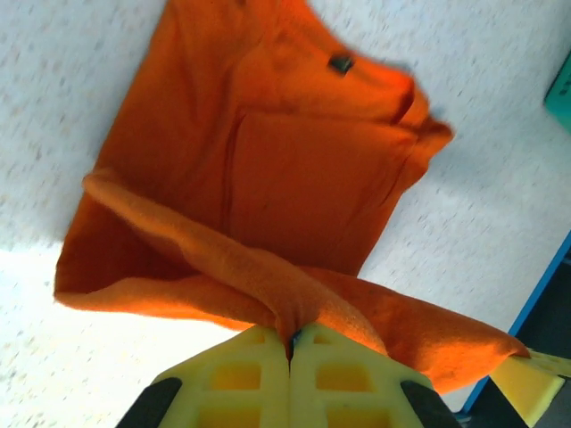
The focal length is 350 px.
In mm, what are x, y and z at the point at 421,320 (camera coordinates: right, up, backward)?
(87, -68, -220)

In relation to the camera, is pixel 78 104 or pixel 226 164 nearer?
pixel 78 104

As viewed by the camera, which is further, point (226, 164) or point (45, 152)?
point (226, 164)

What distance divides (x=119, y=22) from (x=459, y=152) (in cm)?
34.2

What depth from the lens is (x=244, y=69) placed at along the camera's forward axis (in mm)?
234

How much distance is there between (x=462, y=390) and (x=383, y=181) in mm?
541

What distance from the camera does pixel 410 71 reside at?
30.5 cm

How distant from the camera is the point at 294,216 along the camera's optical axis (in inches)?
11.60

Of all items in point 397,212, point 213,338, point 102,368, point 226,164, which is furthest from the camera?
point 397,212

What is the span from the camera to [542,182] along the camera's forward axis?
1.595 ft

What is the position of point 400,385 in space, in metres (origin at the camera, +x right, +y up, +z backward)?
(0.020, -0.030, -0.060)

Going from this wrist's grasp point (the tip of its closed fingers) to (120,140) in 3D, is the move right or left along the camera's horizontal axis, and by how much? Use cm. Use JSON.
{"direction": "left", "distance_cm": 10.3}

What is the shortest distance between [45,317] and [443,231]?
0.40 meters

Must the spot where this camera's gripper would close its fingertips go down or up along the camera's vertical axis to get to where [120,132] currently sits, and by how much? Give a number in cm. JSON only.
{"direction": "up", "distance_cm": 8.4}

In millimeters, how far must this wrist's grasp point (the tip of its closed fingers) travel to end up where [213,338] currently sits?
243

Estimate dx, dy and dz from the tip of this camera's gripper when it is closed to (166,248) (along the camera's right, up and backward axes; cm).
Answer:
(-7.6, 1.2, -12.5)

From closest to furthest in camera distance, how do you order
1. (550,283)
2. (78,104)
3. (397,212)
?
(78,104) < (397,212) < (550,283)

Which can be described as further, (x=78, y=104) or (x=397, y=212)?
(x=397, y=212)

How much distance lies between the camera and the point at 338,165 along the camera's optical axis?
300mm

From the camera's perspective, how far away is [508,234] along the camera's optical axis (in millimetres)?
497

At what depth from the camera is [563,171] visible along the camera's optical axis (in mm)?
504

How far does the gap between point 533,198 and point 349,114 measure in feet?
1.21

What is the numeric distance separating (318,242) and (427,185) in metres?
0.15

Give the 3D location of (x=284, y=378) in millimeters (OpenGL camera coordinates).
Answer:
(0, -30, -63)

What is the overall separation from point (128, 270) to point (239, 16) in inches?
7.23

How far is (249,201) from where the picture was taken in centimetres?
27.0

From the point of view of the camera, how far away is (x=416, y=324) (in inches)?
8.62
